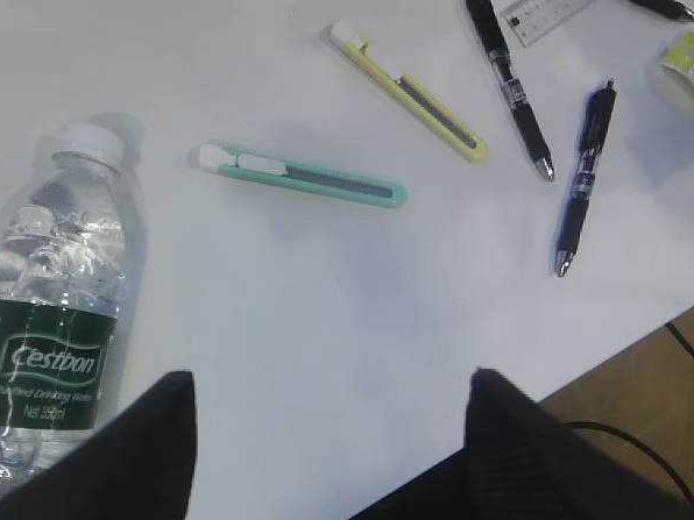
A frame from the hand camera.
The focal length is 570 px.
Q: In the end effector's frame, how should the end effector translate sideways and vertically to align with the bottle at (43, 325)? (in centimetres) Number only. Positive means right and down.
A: (-12.7, 4.6)
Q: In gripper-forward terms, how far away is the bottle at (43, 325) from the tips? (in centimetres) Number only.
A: 12.7
